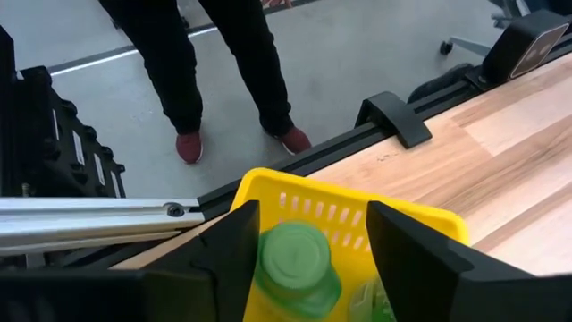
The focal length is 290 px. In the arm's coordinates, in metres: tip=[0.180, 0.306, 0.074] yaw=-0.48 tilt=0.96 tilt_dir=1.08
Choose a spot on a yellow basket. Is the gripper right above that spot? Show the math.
Yellow basket: at (297, 198)
Where the gripper would land: (302, 273)
Offset right in the picture ≈ -0.006 m
Offset up in the picture ≈ 0.024 m
Picture right, in the arm's axes = (cos(yaw), sin(yaw)) = (cos(-0.48), sin(-0.48)) = (0.887, -0.462)
Picture up, in the arm's axes = (-sin(yaw), cos(yaw)) = (0.462, 0.887)
Move = offset right × picture right + offset up × picture up = -0.006 × (0.887, -0.462) + 0.024 × (0.462, 0.887) = (0.006, 0.024) m
Target = tip + move = (0.180, 0.306) + (0.006, 0.024) = (0.186, 0.330) m
Distance to move = √(0.006² + 0.024²) = 0.025 m
Lined up (within 0.02 m)? 0.025 ≥ 0.02, so no
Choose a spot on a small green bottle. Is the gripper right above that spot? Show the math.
Small green bottle: at (297, 278)
Where the gripper would land: (302, 273)
Offset right in the picture ≈ -0.008 m
Offset up in the picture ≈ -0.026 m
Picture right, in the arm's axes = (cos(yaw), sin(yaw)) = (cos(-0.48), sin(-0.48)) = (0.887, -0.462)
Picture up, in the arm's axes = (-sin(yaw), cos(yaw)) = (0.462, 0.887)
Move = offset right × picture right + offset up × picture up = -0.008 × (0.887, -0.462) + (-0.026) × (0.462, 0.887) = (-0.019, -0.019) m
Target = tip + move = (0.180, 0.306) + (-0.019, -0.019) = (0.161, 0.287) m
Distance to move = √((-0.019)² + (-0.019)²) = 0.027 m
Lined up (within 0.02 m)? 0.027 ≥ 0.02, so no
